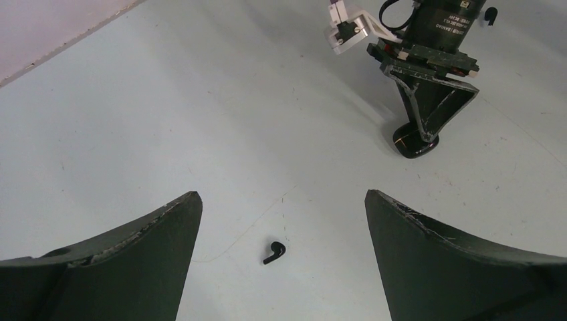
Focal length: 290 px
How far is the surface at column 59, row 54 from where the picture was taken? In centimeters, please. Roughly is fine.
44

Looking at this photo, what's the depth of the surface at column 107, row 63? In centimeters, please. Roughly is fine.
43

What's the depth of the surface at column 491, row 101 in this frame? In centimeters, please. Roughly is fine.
39

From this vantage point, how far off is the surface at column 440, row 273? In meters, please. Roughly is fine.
0.08

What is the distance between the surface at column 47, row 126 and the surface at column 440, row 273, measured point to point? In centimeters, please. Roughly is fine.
51

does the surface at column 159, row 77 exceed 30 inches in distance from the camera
no

